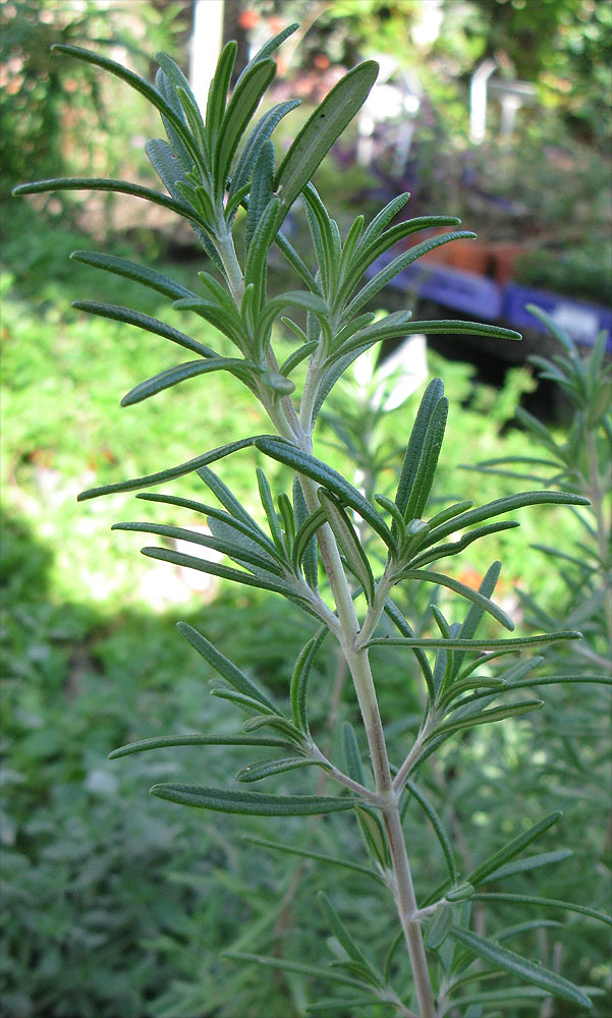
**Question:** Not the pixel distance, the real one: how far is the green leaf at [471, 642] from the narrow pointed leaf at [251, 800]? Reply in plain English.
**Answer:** The estimated distance from the narrow pointed leaf at [251, 800] to the green leaf at [471, 642] is 1.8 inches.

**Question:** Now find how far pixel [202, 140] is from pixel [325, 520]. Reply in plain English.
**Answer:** In the real scene, pixel [325, 520] and pixel [202, 140] are separated by 2.3 inches, point to point.

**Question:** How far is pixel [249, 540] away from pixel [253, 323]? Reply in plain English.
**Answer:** Pixel [249, 540] and pixel [253, 323] sit about 1.5 inches from each other.

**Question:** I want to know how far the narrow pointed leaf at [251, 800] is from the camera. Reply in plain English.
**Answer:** The scene depth at the narrow pointed leaf at [251, 800] is 8.4 inches.

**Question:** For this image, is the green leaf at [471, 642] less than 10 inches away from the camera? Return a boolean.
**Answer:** True

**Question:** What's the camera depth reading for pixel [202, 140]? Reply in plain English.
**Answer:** The scene depth at pixel [202, 140] is 7.7 inches.

